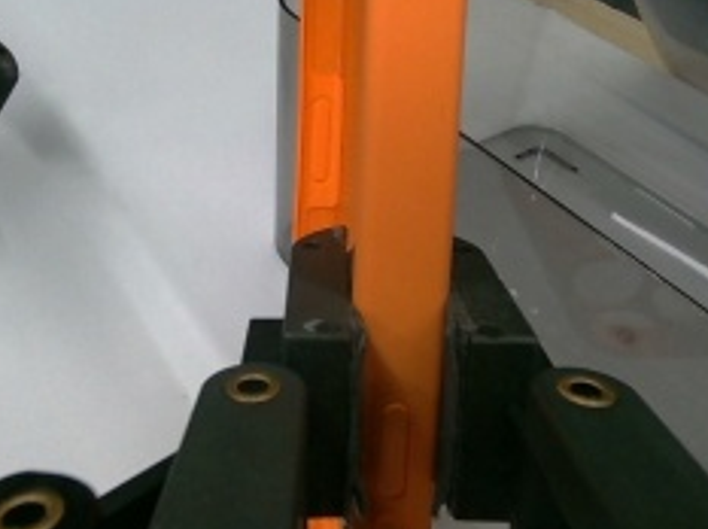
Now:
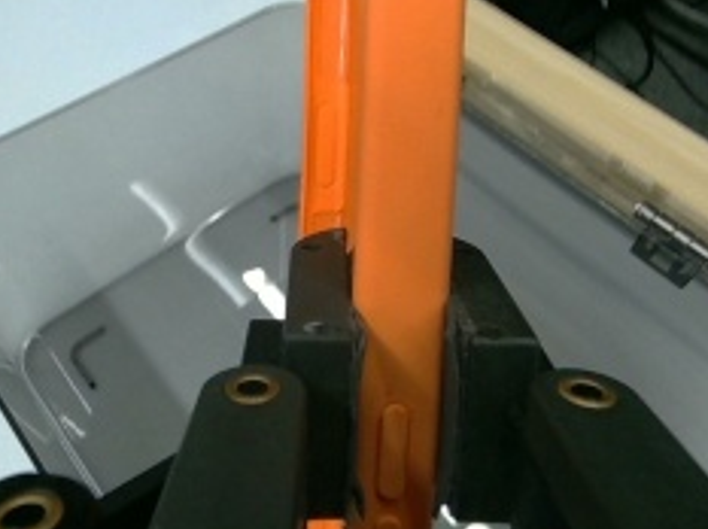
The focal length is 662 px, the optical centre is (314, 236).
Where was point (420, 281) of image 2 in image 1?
moved
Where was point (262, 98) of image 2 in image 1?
[535, 23]
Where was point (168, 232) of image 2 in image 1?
hidden
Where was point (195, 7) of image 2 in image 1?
out of view
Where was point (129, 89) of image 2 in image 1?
out of view
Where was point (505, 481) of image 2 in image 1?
on the gripper
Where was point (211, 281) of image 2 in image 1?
hidden
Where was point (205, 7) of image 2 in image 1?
out of view
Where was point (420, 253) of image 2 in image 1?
moved
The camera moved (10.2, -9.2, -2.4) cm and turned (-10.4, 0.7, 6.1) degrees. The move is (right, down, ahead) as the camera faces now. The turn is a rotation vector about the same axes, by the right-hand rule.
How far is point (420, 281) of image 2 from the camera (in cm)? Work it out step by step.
In image 1: it moved, so can't triangulate
Depth ≈ 7.8 cm
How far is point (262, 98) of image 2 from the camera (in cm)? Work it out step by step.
In image 1: (535, 23)
Lens distortion: small
Without the rotation = (535, 23) rotated by (10.4, -0.7, -6.1) degrees = (512, -143)
Shift in x = 512 - 262 = 250 px
Pixels from centre = 512 - 314 = 198 px
Depth = (focal length · move right - pixels from centre · move ahead) / shift = (662 · 10.2 - 198 · (-2.4)) / 250 = (6752.4 - (-475.2)) / 250 = 7227.6 / 250 = 28.9 cm
